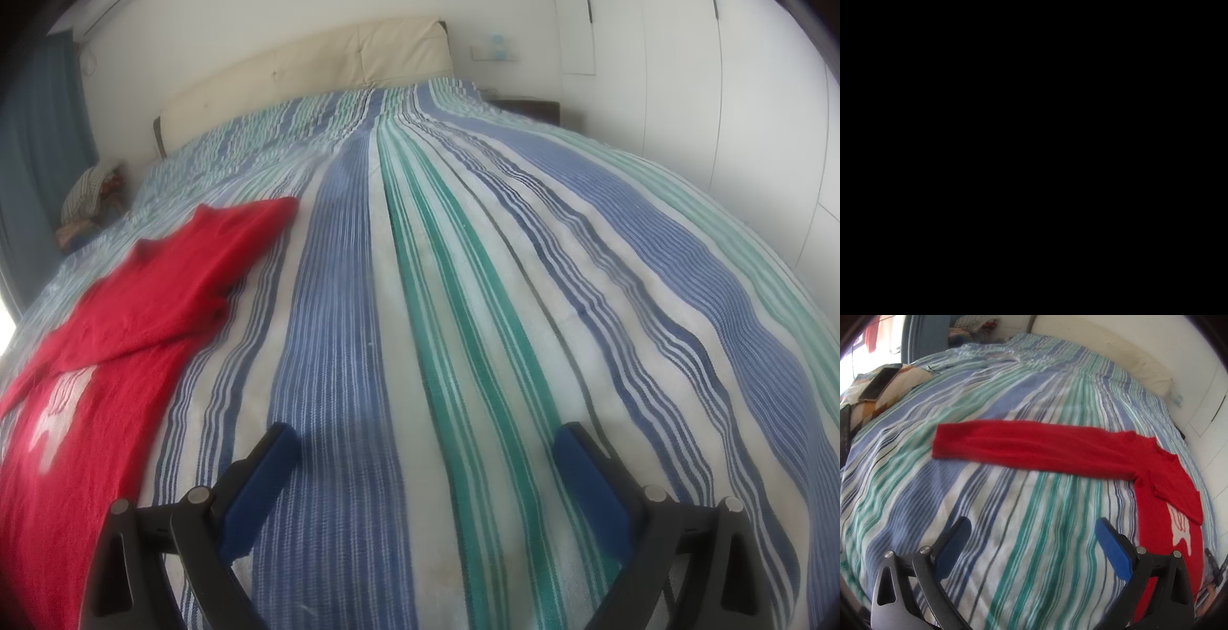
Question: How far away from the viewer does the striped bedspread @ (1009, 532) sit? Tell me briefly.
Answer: The striped bedspread @ (1009, 532) has a depth from the camera of 13.3 cm.

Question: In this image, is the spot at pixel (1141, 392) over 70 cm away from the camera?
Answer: Yes.

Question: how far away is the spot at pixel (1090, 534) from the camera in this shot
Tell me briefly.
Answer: The spot at pixel (1090, 534) has a depth from the camera of 14.9 cm.

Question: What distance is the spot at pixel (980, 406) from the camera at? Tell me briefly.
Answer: From the viewpoint of this photo, the spot at pixel (980, 406) is 24.7 cm away.

